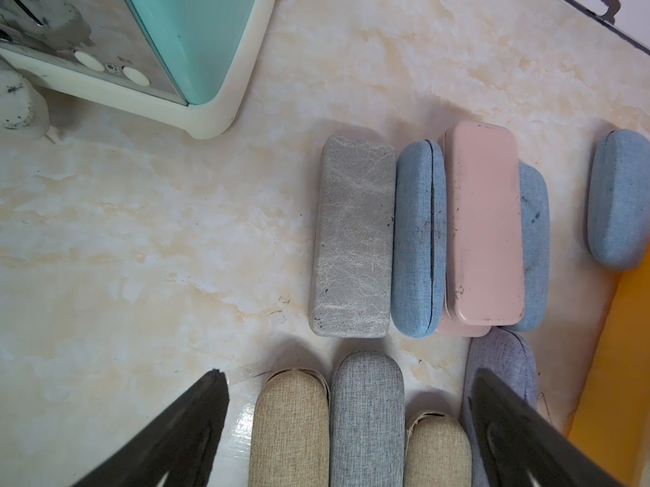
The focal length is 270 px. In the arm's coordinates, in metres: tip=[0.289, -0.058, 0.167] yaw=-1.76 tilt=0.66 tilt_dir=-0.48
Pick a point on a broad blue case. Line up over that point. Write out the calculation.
Broad blue case: pixel (421, 185)
Spot straight below the gripper: (309, 330)
Offset right in the picture ≈ 0.084 m
Offset up in the picture ≈ 0.107 m
Picture right, in the arm's axes = (cos(yaw), sin(yaw)) = (cos(-1.76), sin(-1.76)) = (-0.188, -0.982)
Picture up, in the arm's axes = (-sin(yaw), cos(yaw)) = (0.982, -0.188)
Move = offset right × picture right + offset up × picture up = 0.084 × (-0.188, -0.982) + 0.107 × (0.982, -0.188) = (0.089, -0.103) m
Target = tip + move = (0.289, -0.058) + (0.089, -0.103) = (0.378, -0.161) m
Distance to move = √(0.089² + (-0.103)²) = 0.136 m
Lined up before moving (within 0.02 m)? 0.136 ≥ 0.02, so no
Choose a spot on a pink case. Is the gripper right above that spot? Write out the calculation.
Pink case: pixel (486, 293)
Spot straight below the gripper: (309, 330)
Offset right in the picture ≈ 0.135 m
Offset up in the picture ≈ 0.027 m
Picture right, in the arm's axes = (cos(yaw), sin(yaw)) = (cos(-1.76), sin(-1.76)) = (-0.188, -0.982)
Picture up, in the arm's axes = (-sin(yaw), cos(yaw)) = (0.982, -0.188)
Move = offset right × picture right + offset up × picture up = 0.135 × (-0.188, -0.982) + 0.027 × (0.982, -0.188) = (0.001, -0.138) m
Target = tip + move = (0.289, -0.058) + (0.001, -0.138) = (0.290, -0.196) m
Distance to move = √(0.001² + (-0.138)²) = 0.138 m
Lined up (within 0.02 m)? 0.138 ≥ 0.02, so no
